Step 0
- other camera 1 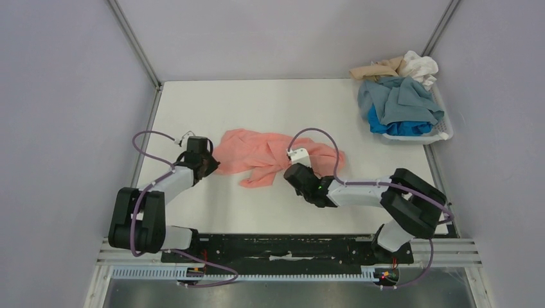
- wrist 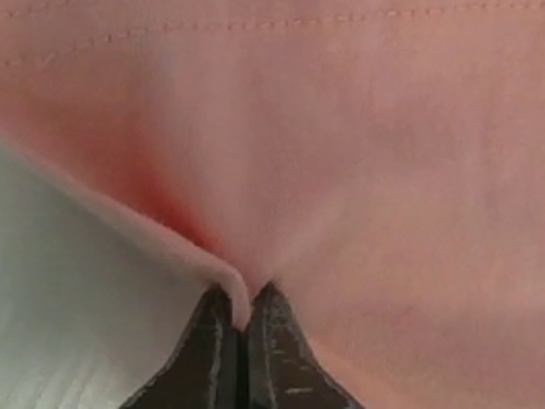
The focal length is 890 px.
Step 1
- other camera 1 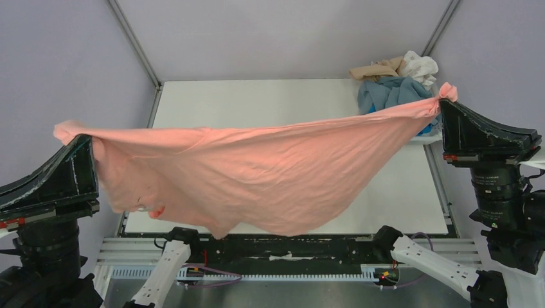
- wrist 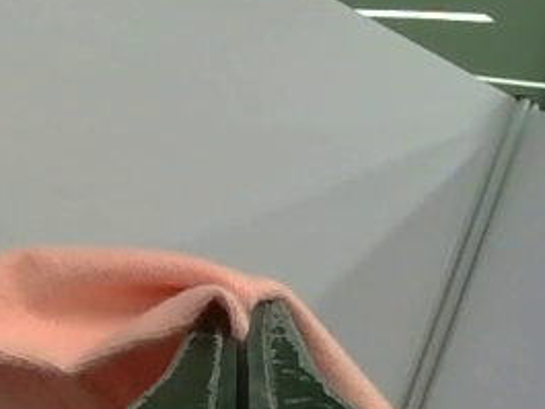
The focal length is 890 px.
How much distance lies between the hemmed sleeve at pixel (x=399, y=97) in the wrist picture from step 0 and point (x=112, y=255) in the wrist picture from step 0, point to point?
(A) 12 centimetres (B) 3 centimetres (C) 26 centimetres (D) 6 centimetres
D

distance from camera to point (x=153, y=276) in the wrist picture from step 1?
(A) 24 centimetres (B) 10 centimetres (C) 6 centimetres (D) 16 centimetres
D

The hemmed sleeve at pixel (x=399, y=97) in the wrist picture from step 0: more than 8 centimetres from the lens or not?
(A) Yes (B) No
A

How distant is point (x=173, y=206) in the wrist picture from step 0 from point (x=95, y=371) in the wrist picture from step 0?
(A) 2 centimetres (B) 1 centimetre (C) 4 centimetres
C

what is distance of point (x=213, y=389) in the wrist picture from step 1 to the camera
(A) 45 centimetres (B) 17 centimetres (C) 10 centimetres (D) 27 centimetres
C

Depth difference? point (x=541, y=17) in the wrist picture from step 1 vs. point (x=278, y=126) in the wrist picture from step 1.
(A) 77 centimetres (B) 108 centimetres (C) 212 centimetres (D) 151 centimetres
B

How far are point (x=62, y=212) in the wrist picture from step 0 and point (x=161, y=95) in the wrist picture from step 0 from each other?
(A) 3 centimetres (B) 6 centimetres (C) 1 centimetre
A

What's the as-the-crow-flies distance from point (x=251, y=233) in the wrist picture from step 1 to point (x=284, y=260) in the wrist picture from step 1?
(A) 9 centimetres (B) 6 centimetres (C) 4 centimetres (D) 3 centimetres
B

